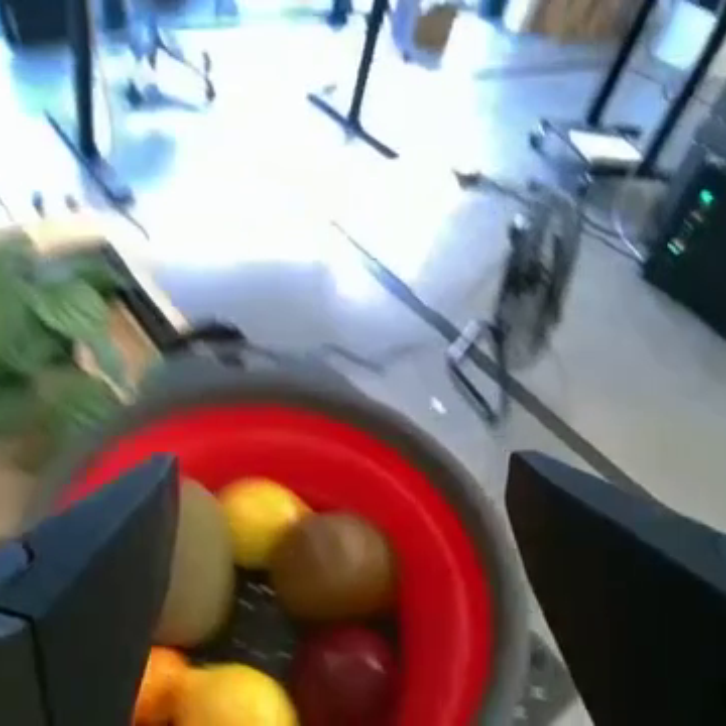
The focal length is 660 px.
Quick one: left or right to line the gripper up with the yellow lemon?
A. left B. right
A
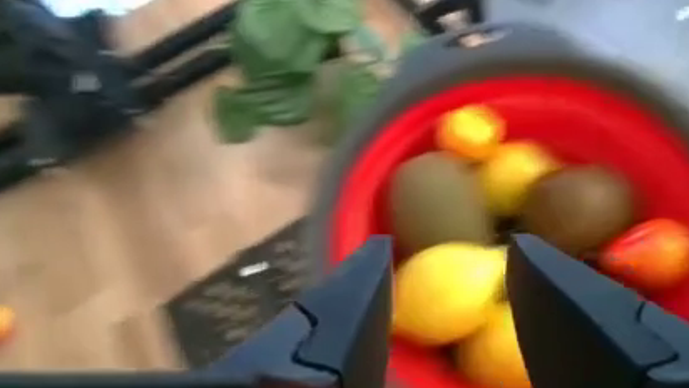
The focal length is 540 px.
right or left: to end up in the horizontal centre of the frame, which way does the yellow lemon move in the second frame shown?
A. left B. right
A
